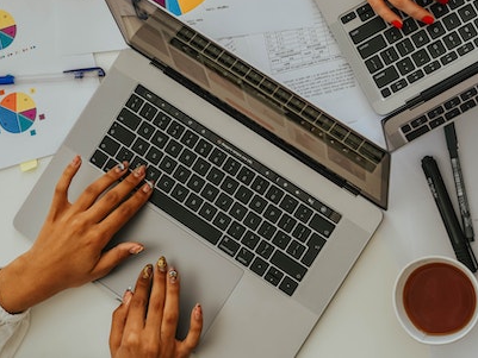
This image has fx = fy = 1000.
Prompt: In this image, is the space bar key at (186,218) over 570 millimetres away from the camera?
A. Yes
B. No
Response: A

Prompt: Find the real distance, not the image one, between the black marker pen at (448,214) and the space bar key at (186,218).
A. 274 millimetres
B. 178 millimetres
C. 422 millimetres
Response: A

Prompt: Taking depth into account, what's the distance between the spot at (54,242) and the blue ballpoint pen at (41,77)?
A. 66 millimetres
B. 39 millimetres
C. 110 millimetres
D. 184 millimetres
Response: D

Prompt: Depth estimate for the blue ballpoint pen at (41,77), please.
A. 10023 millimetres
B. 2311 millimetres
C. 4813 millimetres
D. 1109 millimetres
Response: D

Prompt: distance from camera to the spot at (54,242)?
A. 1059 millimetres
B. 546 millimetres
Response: A

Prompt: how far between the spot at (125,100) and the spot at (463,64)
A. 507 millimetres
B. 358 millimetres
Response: B

